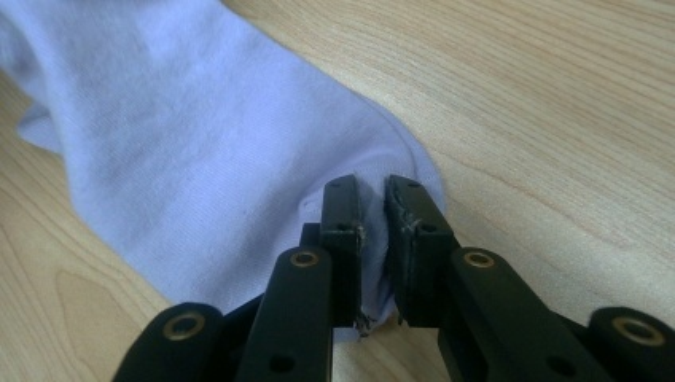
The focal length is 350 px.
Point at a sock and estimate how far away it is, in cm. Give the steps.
Location: (198, 144)
Edges: (128, 261), (271, 41)
Span in pixels = √((271 − 128)² + (261 − 41)²) = 262 px
Actual span ≈ 9.3 cm
Distance = focal length × actual span / span in pixels = 350 × 9.3 / 262 = 12.4 cm
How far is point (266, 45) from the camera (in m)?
0.130
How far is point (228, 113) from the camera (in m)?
0.122
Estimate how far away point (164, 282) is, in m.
0.104
